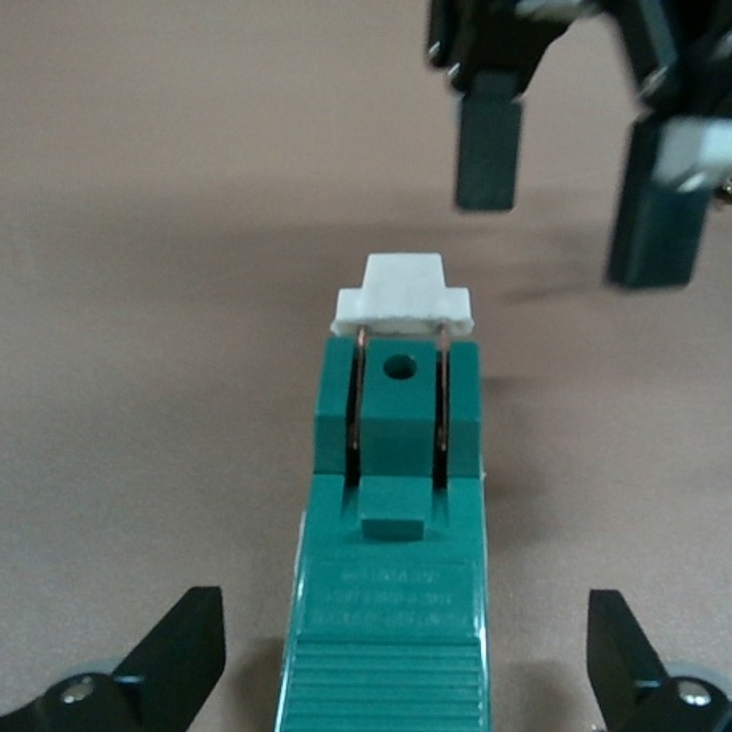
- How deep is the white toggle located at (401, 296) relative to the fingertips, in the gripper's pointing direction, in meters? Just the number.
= 0.017
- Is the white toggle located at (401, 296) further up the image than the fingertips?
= yes
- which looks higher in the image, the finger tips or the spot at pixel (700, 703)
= the finger tips
